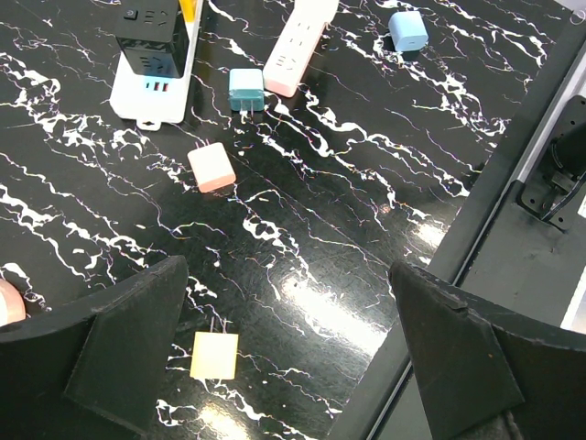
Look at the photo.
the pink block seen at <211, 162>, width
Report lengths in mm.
~40mm
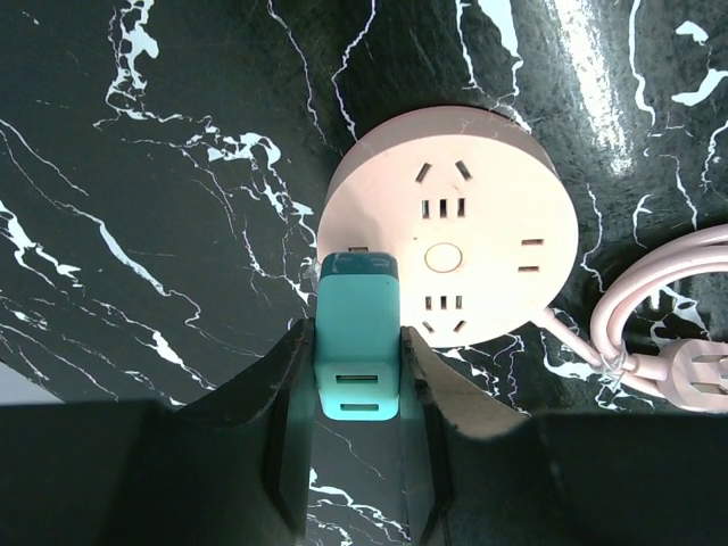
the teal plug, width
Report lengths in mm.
~24mm
